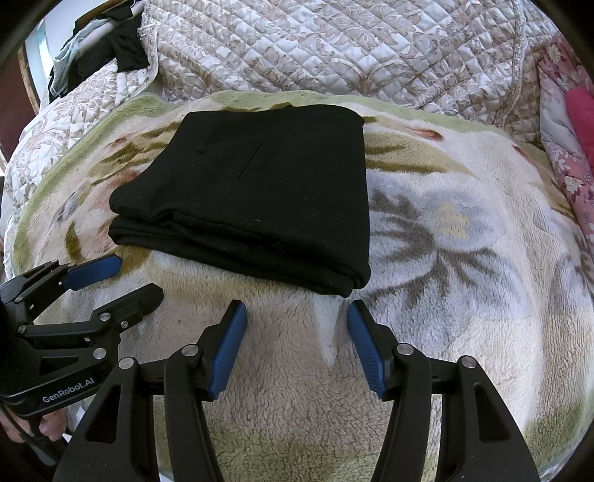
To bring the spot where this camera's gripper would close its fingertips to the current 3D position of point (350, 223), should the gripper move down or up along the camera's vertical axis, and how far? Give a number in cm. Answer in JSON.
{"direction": "up", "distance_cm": 5.0}

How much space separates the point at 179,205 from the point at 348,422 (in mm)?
150

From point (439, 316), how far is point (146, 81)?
658 millimetres

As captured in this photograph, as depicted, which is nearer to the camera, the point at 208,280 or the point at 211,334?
the point at 211,334

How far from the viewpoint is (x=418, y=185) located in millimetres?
173

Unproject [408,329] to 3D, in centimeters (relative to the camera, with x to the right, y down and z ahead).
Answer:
(6.2, 4.4, 10.8)

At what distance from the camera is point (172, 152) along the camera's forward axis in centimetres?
18.8

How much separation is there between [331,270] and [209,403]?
0.309ft

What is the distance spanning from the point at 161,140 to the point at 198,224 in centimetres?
24.2

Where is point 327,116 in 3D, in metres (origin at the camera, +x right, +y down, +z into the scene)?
(0.032, -0.128, 0.195)

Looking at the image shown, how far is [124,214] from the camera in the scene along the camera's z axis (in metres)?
0.140

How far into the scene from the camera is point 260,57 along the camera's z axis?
1.014 ft

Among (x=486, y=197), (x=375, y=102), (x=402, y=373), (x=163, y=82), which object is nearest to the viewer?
(x=402, y=373)

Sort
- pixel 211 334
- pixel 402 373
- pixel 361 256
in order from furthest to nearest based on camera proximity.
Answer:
pixel 361 256, pixel 211 334, pixel 402 373

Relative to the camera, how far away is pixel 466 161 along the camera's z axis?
0.633 feet

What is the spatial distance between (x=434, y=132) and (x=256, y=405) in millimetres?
339

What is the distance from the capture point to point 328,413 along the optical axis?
8.7 cm

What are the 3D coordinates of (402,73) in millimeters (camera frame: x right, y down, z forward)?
(179, -292, 265)

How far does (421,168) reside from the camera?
0.179 meters

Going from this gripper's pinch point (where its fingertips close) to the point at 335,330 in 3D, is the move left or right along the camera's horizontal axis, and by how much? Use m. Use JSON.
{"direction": "right", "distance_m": 0.020}

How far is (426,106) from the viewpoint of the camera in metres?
0.299

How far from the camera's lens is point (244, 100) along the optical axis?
1.054 feet

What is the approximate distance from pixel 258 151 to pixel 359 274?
0.415 feet

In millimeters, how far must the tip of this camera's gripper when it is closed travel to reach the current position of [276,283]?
20

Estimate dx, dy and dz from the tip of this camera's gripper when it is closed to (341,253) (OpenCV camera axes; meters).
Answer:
(0.021, -0.034, -0.022)

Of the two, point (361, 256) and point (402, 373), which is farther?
point (361, 256)
